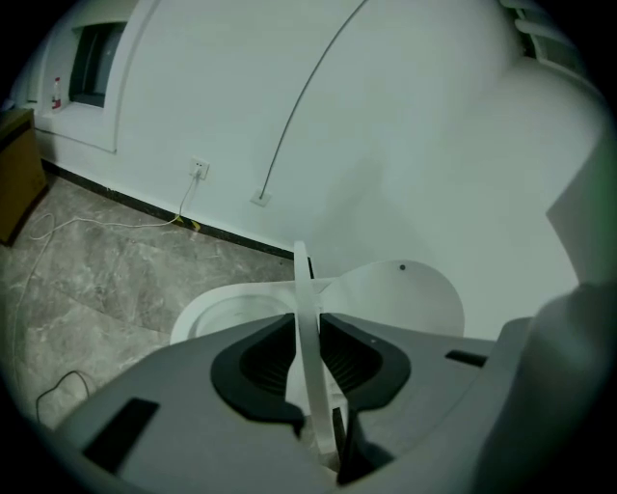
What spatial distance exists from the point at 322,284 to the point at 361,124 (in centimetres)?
69.7

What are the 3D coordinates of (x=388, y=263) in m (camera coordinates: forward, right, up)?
(0.387, 0.231, -0.053)

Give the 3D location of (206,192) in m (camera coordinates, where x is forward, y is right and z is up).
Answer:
(0.641, -0.522, 0.274)

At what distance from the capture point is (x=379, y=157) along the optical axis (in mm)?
651

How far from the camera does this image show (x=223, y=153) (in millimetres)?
524

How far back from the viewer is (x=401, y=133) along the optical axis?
1.796 feet

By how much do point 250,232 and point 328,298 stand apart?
0.671 metres

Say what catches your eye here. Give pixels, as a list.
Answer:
- toilet seat (306, 327)
- bowl (217, 312)

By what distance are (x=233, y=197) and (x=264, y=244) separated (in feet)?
1.274

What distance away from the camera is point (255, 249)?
1002 millimetres

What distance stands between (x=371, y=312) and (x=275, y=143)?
0.727 metres

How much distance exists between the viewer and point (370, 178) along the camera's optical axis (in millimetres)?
748

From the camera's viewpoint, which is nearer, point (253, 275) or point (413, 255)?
point (413, 255)

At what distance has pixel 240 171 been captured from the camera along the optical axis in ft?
1.988

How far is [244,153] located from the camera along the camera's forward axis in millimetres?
549

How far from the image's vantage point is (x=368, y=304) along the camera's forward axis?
15.41 inches

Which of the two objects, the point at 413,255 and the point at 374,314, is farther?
the point at 413,255
